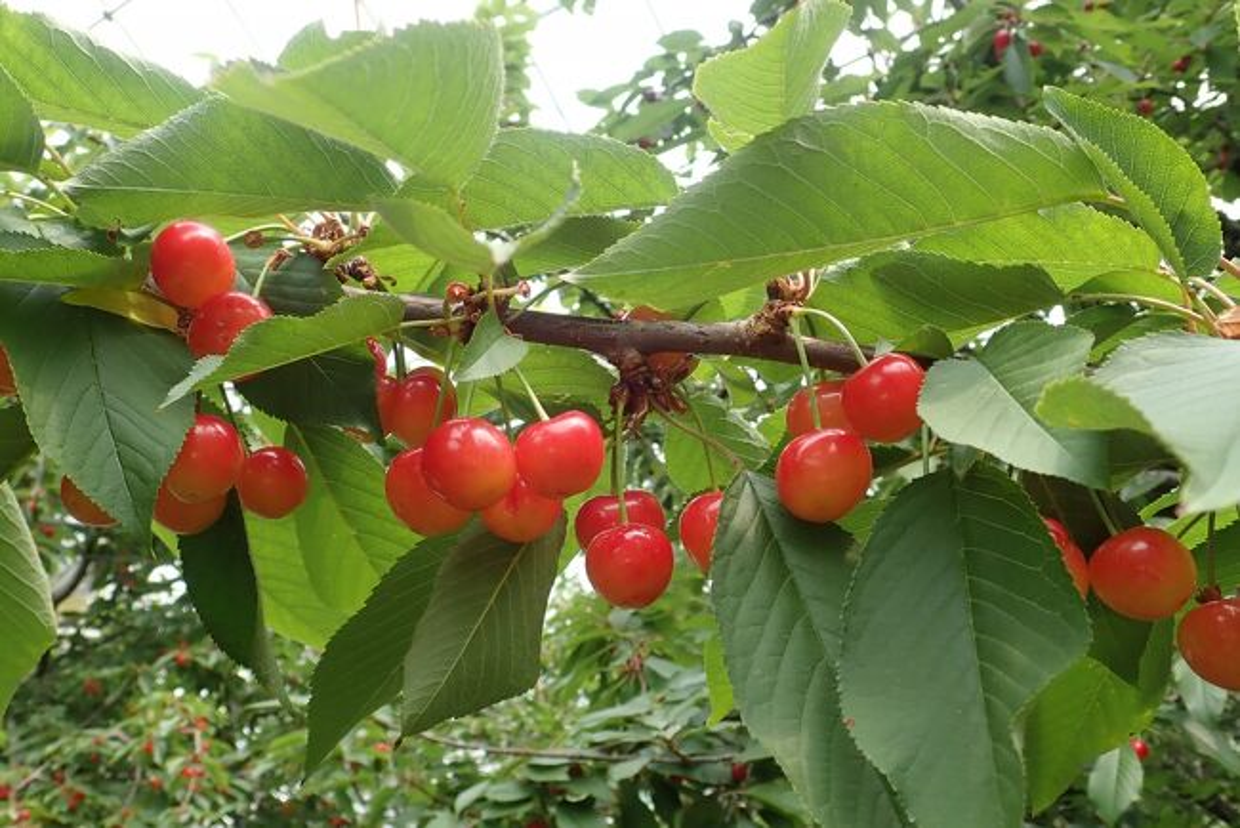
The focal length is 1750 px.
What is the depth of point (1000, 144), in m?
0.36
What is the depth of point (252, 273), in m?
0.42
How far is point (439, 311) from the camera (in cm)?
40.7
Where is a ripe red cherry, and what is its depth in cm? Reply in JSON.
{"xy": [1143, 573], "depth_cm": 35.7}
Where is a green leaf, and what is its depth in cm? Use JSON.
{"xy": [842, 197], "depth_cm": 36.3}
